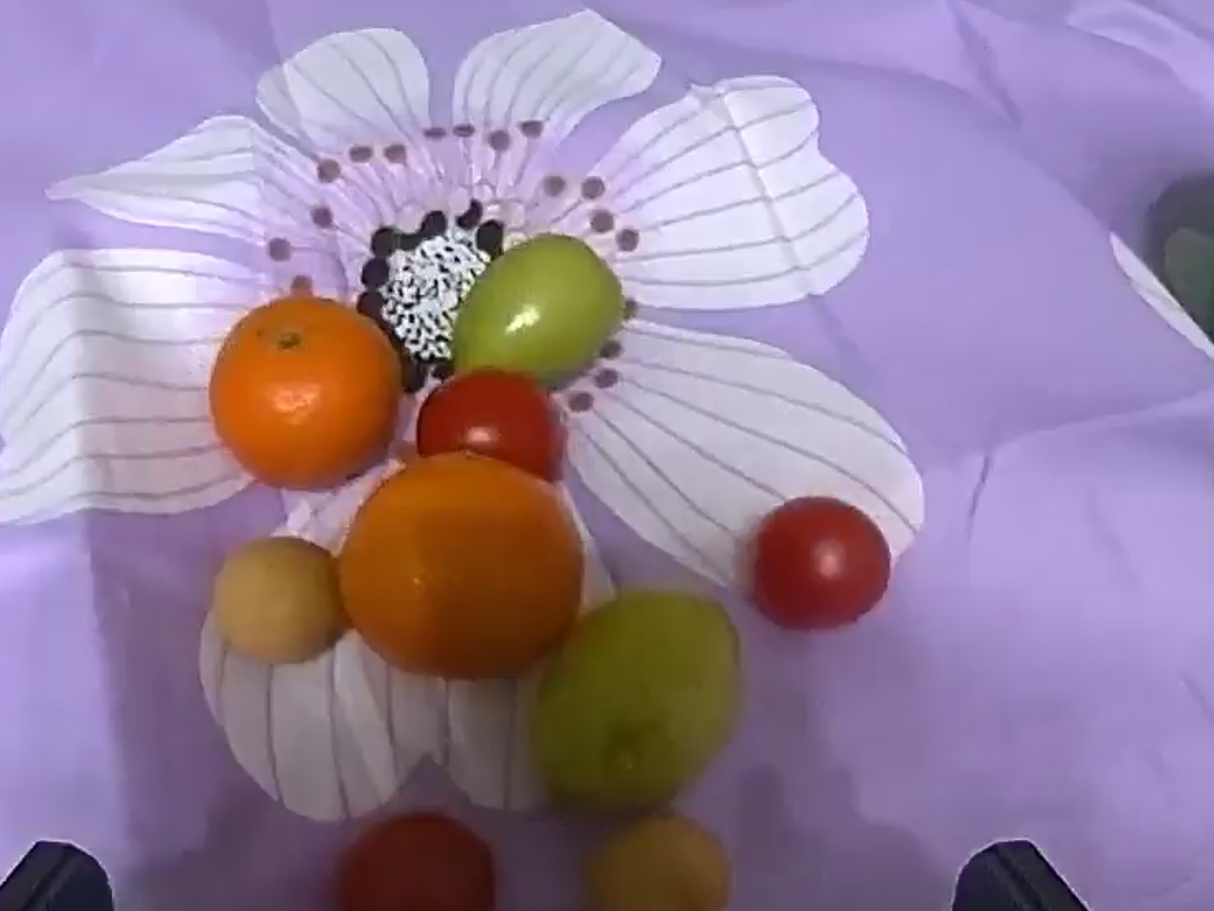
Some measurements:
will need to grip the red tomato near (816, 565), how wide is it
About 3 cm.

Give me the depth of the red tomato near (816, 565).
20 cm.

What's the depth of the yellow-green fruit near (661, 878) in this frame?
About 17 cm from the camera.

